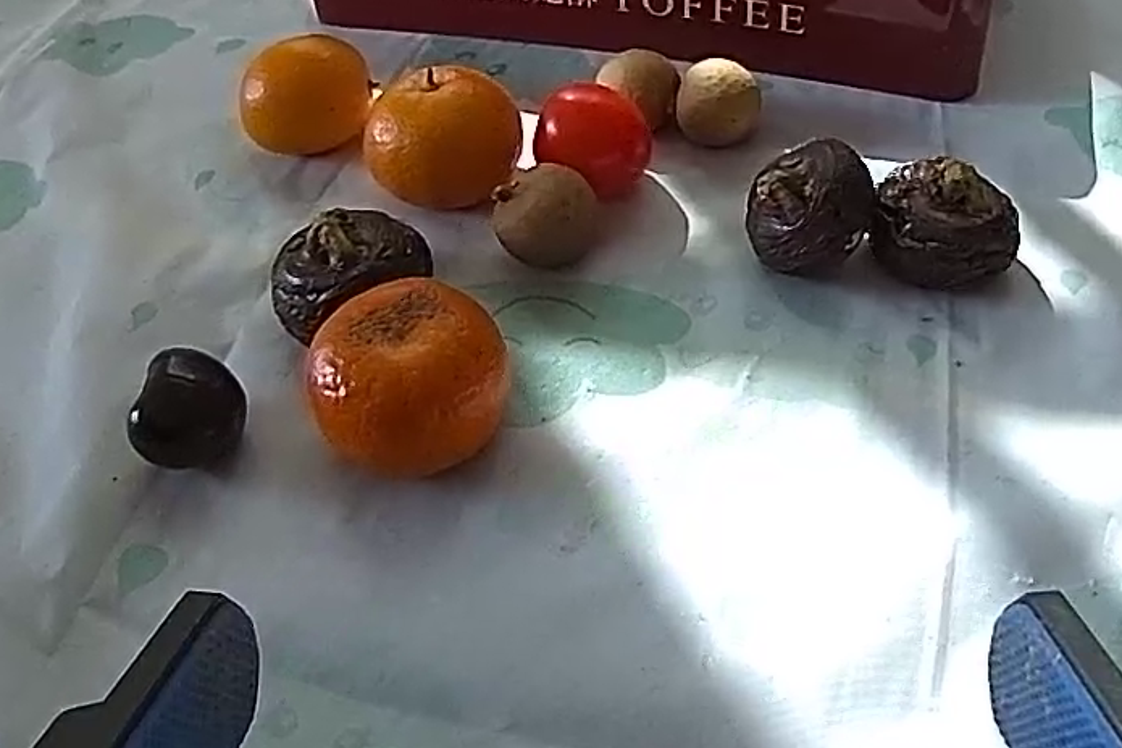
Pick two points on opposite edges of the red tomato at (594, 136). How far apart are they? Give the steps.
True size ~ 3.1 cm
Endpoints: (541, 105), (646, 166)
Size in pixels = sqrt((646 - 541)**2 + (166 - 105)**2) = 121 px
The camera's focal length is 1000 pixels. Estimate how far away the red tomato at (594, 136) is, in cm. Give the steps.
Depth = focal length * true size / size in pixels = 1000 * 3.1 / 121 = 25.6 cm
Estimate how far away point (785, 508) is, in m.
0.197
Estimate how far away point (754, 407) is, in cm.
21.5
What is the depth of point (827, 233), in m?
0.225
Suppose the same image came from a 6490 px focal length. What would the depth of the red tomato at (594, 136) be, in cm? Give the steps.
Depth = focal length * true size / size in pixels = 6490 * 3.1 / 121 = 166.3 cm
